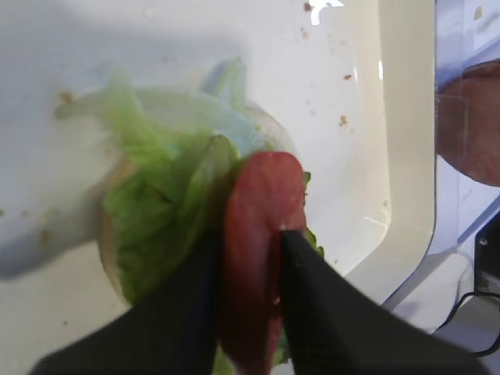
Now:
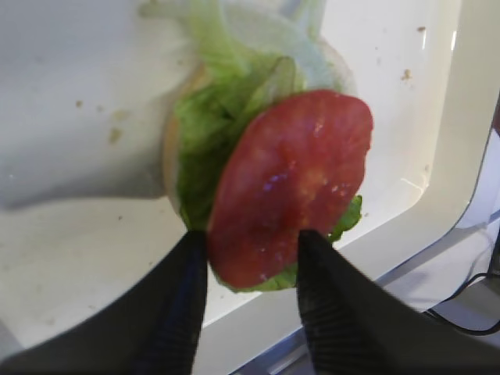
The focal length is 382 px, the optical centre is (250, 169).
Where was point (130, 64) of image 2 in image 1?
[52, 163]
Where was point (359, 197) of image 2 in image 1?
[321, 248]
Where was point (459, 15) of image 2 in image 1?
[381, 59]
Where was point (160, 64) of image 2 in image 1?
[85, 157]
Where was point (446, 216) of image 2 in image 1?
[414, 248]
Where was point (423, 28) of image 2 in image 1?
[350, 76]
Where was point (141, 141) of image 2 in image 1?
[77, 237]
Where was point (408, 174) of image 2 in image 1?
[369, 213]
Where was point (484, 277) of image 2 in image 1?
[472, 296]
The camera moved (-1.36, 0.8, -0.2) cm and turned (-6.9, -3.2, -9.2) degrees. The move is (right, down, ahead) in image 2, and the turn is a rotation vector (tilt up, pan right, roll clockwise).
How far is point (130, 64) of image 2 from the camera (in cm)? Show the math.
In image 1: (52, 163)
Lens distortion: small
Corrected for the turn = (52, 163) rotated by (6.9, 3.2, 9.2) degrees = (83, 88)
Disparity in x = 83 − 130 = -47 px
Pixels from centre = 83 − 250 = -167 px
Depth = (focal length × move right − pixels from centre × move ahead) / disparity = (382 × (-1.36) − (-167) × (-0.2)) / (-47) = (-519.52 − 33.4) / (-47) = -552.92 / (-47) = 11.8 cm
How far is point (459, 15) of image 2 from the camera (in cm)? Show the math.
In image 1: (381, 59)
Lens distortion: small
Corrected for the turn = (381, 59) rotated by (6.9, 3.2, 9.2) degrees = (432, 30)
Disparity in x = 432 − 459 = -27 px
Pixels from centre = 432 − 250 = 182 px
Depth = (focal length × move right − pixels from centre × move ahead) / disparity = (382 × (-1.36) − 182 × (-0.2)) / (-27) = (-519.52 − (-36.4)) / (-27) = -483.12 / (-27) = 17.9 cm
